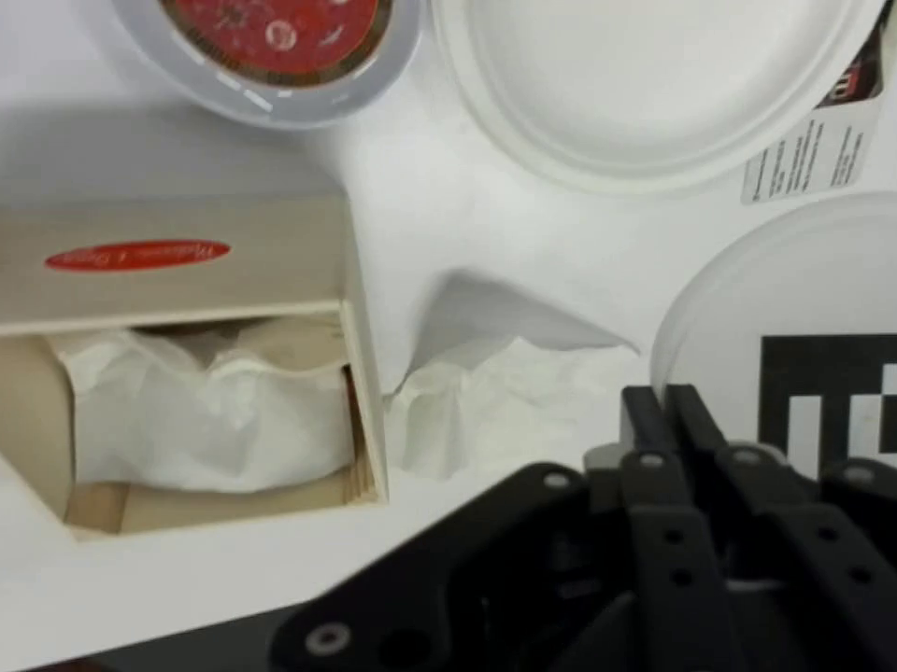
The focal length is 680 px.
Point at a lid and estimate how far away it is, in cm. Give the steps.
Location: (632, 94)
Endpoints: (463, 97), (822, 97)
Size in pixels = 822 - 463 = 359 px
Physical size: about 14.2 cm
Depth = focal length * physical size / size in pixels = 680 * 14.2 / 359 = 26.9 cm
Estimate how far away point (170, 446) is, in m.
0.289
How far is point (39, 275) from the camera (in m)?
0.215
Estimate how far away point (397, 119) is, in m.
0.248
